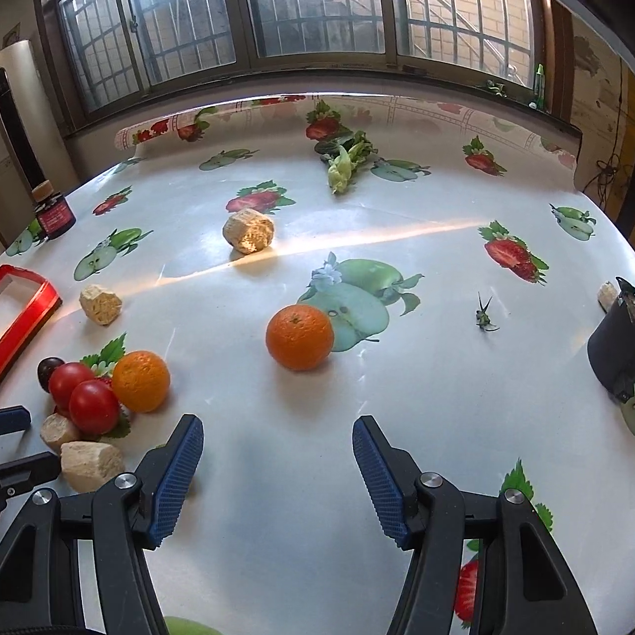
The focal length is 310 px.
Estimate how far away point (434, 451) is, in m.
0.132
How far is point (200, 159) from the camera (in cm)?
44.8
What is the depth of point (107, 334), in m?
0.213
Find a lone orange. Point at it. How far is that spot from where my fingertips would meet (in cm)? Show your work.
Where the fingertips would meet: at (278, 425), depth ~ 12.9 cm
Lone orange: at (299, 337), depth ~ 15.4 cm
Forward = object depth - fingertip depth = 15.4 - 12.9 = 2.5 cm
Right of the fingertips ~ 1.1 cm
Down from the fingertips ~ -3.9 cm
Straight-line distance = sqrt(forward**2 + right**2 + down**2) = sqrt(2.5**2 + 1.1**2 + (-3.9)**2) = 4.8 cm
